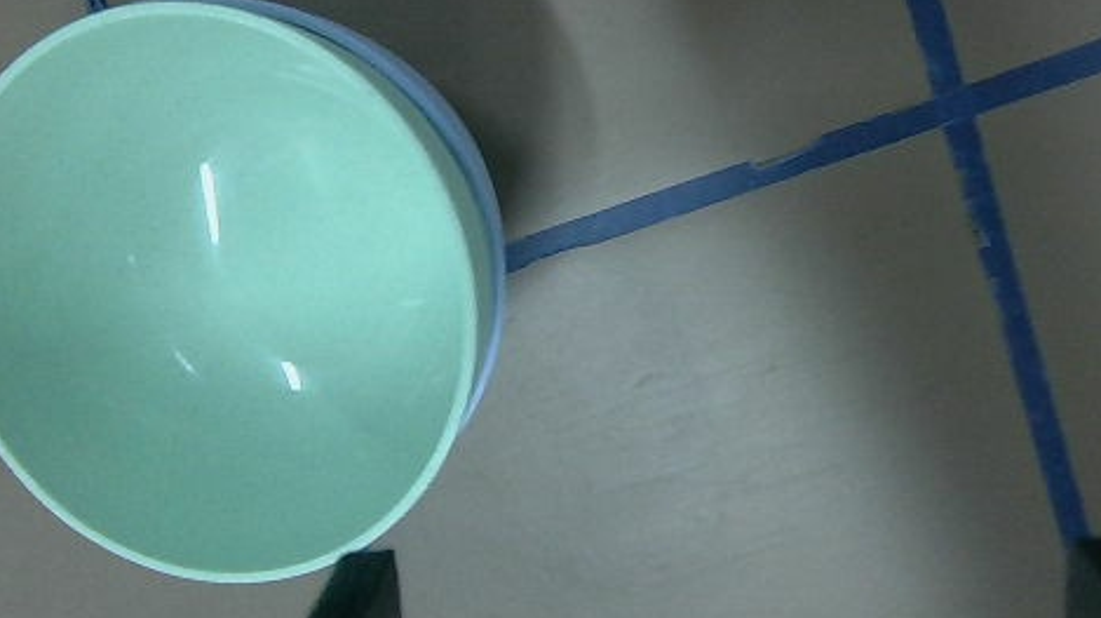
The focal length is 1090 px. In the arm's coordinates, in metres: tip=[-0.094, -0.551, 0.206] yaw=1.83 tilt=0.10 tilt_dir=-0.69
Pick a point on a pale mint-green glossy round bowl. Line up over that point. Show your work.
Pale mint-green glossy round bowl: pixel (214, 250)
Going straight down, the gripper lands at: (730, 239)
Offset right in the picture ≈ -0.177 m
Offset up in the picture ≈ -0.002 m
Picture right, in the arm's axes = (cos(yaw), sin(yaw)) = (cos(1.83), sin(1.83)) = (-0.256, 0.967)
Picture up, in the arm's axes = (-sin(yaw), cos(yaw)) = (-0.967, -0.256)
Move = offset right · picture right + offset up · picture up = -0.177 · (-0.256, 0.967) + (-0.002) · (-0.967, -0.256) = (0.047, -0.171) m
New position = tip + move = (-0.094, -0.551) + (0.047, -0.171) = (-0.047, -0.722) m
Length of the move = √(0.047² + (-0.171)²) = 0.177 m
Lined up to begin with (within 0.02 m)? 0.177 ≥ 0.02, so no
